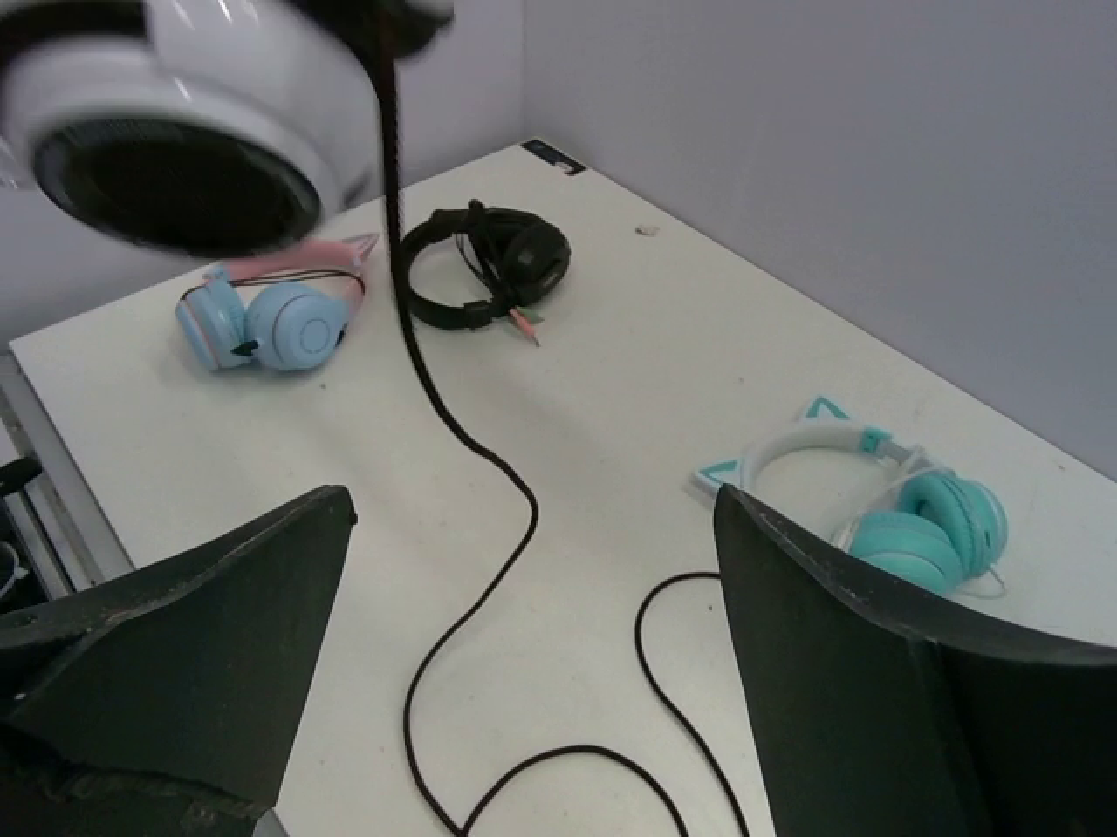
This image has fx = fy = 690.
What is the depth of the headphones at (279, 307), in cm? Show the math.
Actual size ~ 16.4 cm
Endpoints: (177, 316), (361, 300)
Size in the image = sqrt((361 - 177)**2 + (316 - 300)**2) = 185 px
Depth = focal length * actual size / size in the image = 690 * 16.4 / 185 = 61.2 cm
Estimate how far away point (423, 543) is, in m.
0.549
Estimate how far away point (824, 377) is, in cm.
69.4
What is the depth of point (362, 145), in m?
0.180
